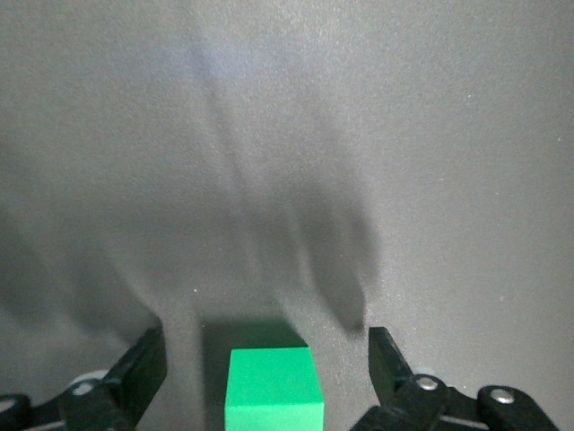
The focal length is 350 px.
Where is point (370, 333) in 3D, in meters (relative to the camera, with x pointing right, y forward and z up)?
(0.034, 0.144, -0.047)

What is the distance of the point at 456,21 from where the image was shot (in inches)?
5.12

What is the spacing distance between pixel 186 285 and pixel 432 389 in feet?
0.32

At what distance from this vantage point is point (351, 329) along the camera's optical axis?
155 mm

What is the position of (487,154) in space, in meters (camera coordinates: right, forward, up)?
(0.082, 0.143, 0.027)

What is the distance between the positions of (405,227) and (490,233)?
0.04m

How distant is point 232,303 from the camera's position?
147 millimetres

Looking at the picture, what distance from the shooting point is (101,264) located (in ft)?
0.46

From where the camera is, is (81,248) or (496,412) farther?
(81,248)

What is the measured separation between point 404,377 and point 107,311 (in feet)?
0.39

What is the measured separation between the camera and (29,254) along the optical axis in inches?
5.33

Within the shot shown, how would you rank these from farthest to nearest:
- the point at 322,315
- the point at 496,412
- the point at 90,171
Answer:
1. the point at 322,315
2. the point at 90,171
3. the point at 496,412

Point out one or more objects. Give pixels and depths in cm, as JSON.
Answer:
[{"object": "green cube", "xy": [273, 390], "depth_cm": 12.2}]

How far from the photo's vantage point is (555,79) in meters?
0.14

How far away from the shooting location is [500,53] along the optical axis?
0.13 meters

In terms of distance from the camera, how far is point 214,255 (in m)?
0.14

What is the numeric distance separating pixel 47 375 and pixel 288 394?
10.7cm

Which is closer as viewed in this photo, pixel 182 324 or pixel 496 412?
pixel 496 412
